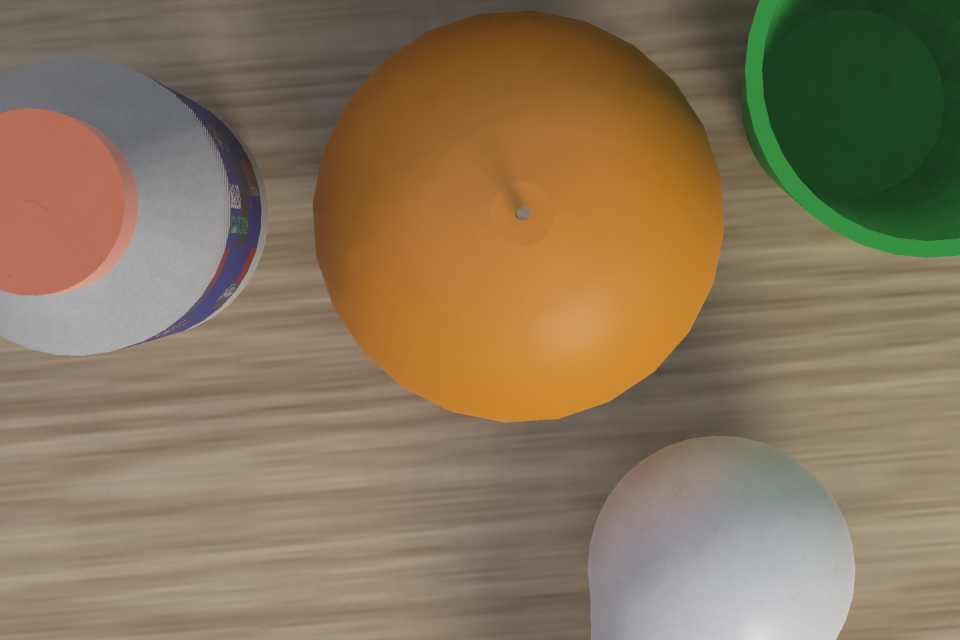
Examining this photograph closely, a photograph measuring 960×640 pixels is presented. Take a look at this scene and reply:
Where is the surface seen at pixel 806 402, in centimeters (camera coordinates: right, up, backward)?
(7.1, -1.8, -43.9)

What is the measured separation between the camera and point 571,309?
368 mm

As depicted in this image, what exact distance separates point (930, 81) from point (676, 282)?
0.093 m

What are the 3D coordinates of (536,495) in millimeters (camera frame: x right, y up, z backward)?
(12, -38, -440)

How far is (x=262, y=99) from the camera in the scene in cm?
43.7

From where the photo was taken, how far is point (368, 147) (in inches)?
14.76

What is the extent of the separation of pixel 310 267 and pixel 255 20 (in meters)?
0.054

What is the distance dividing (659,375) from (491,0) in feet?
0.291

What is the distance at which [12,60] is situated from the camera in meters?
0.436

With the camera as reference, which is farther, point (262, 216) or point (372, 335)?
point (262, 216)

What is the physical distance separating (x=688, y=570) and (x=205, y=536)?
0.112 metres

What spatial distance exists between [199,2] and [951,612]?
210 mm

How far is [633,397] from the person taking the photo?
1.440 ft

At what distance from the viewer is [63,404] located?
17.27 inches

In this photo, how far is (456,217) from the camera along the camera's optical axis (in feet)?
1.196

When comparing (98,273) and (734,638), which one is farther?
(734,638)

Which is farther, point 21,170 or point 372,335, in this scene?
point 372,335

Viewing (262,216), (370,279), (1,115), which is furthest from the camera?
(262,216)

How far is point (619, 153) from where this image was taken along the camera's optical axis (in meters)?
0.367

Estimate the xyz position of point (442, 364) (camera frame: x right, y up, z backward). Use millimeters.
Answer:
(-7, -8, -377)

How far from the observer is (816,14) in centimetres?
43.0

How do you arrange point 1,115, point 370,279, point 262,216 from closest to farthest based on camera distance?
point 1,115 < point 370,279 < point 262,216
